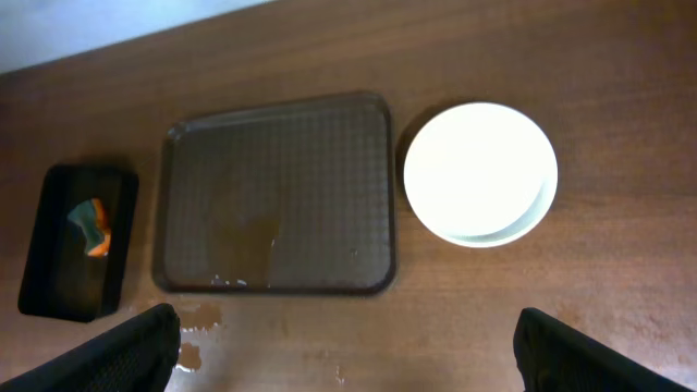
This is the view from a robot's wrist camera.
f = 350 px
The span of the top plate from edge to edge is 19.1 cm.
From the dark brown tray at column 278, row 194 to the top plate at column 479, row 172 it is 30.1 cm.
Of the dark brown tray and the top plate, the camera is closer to the top plate.
